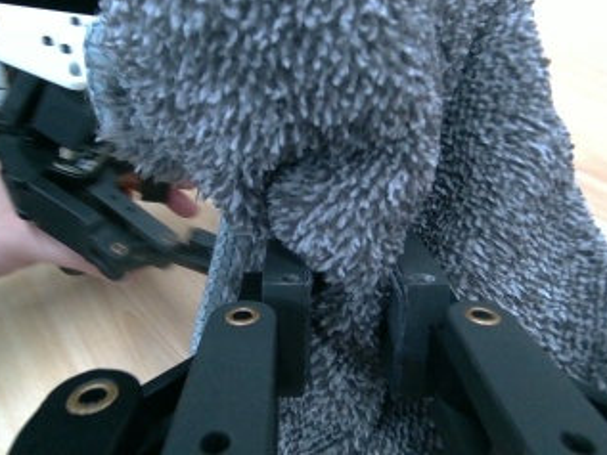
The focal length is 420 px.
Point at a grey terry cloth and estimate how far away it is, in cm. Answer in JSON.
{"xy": [347, 111], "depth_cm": 7.1}
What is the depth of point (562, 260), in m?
0.113
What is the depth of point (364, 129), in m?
0.074
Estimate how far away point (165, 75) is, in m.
0.071
